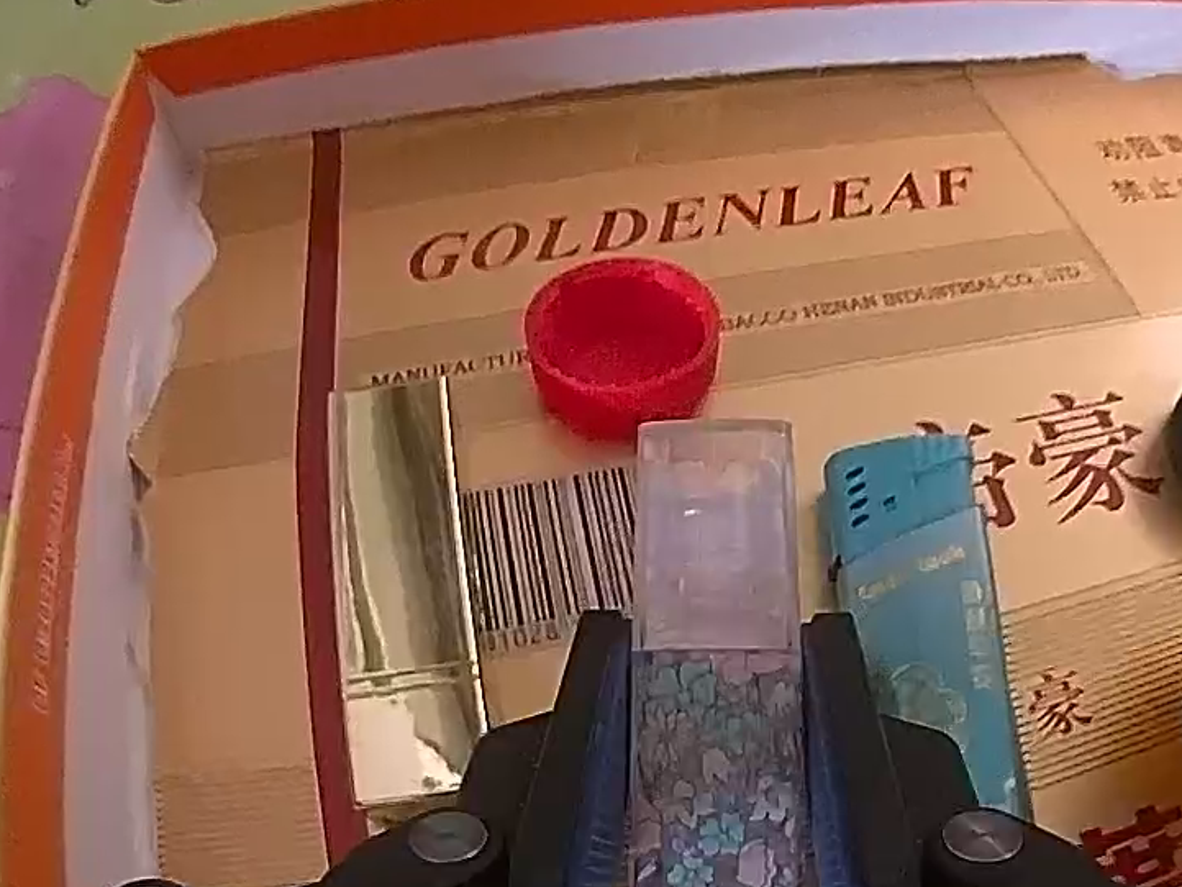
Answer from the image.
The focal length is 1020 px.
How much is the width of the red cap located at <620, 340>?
about 3.0cm
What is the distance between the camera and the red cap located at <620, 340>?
about 16.5cm
